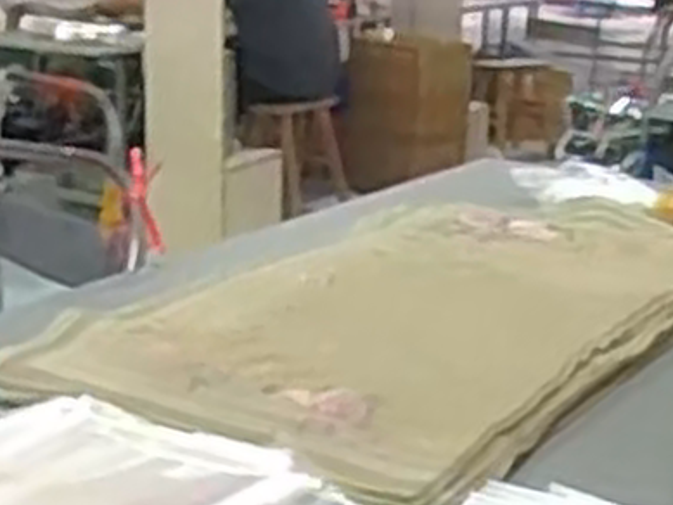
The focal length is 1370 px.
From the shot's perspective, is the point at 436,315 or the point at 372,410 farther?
the point at 436,315

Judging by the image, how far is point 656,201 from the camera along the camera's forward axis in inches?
87.25

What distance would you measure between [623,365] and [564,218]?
0.642 meters

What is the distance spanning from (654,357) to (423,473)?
1.422ft

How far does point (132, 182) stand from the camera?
209.3 centimetres

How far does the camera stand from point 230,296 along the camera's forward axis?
5.700ft

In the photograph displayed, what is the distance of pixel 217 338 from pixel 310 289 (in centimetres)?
23.3

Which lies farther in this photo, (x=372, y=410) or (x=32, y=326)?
(x=32, y=326)

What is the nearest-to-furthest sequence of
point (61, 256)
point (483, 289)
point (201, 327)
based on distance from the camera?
1. point (201, 327)
2. point (483, 289)
3. point (61, 256)

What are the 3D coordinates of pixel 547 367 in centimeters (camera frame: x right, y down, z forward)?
(22.9, 12.5, 148.6)

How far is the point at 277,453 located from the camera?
1.212 meters

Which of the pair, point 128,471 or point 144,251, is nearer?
point 128,471

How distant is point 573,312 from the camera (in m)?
1.667

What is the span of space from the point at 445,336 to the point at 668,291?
0.357 m

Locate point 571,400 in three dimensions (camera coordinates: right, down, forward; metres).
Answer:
(0.243, 0.153, 1.418)

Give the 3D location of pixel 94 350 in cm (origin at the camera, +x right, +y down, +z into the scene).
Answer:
(-26.6, 10.8, 152.4)

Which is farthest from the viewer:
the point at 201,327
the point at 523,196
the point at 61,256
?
the point at 61,256

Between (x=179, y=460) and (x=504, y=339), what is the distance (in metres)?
0.495

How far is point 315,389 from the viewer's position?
1414 mm

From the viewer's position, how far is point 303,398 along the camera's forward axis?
1.399 metres

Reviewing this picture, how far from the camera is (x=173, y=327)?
159.4 centimetres

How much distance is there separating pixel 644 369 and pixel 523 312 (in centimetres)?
19.2

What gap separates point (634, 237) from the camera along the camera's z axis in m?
2.037
